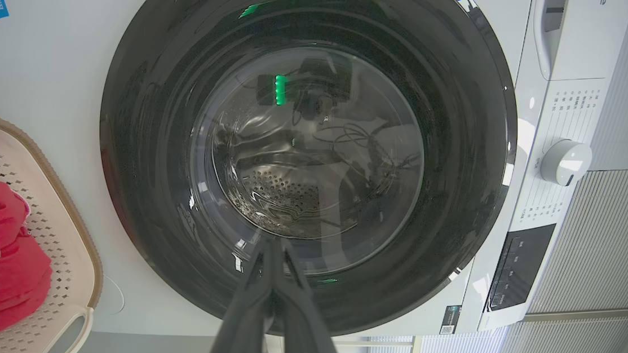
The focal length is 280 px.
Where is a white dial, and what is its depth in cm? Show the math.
Location: (567, 157)
Edges: (558, 184), (573, 141)
Span in the image = √((573 − 558)² + (184 − 141)²) = 46 px
Real span ≈ 5.0 cm
Distance = focal length × real span / span in the image = 280 × 5.0 / 46 = 30.4 cm
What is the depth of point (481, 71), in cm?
26.3
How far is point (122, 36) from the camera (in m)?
0.264
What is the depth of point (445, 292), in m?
0.396
